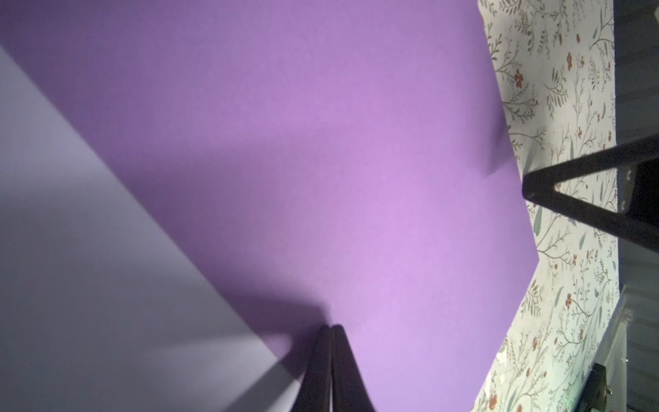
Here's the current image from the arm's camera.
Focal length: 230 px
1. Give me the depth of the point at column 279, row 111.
77 millimeters
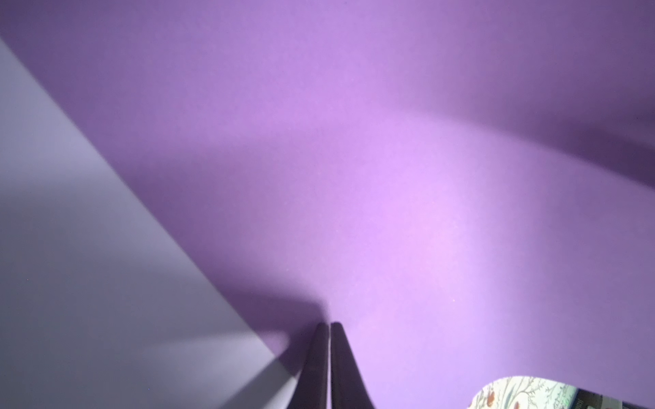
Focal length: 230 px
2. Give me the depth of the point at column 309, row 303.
88 millimeters
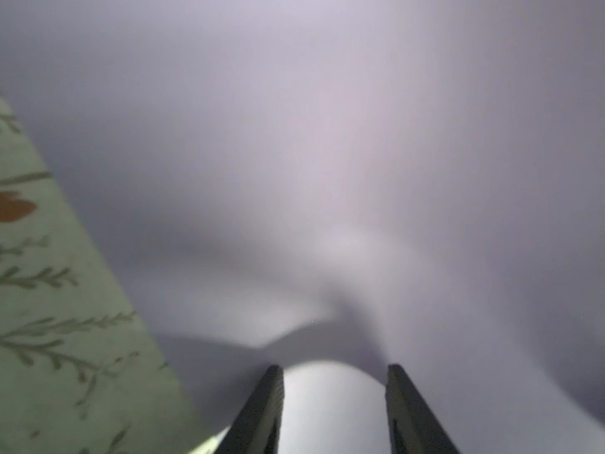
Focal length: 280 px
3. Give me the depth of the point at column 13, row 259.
68 millimeters
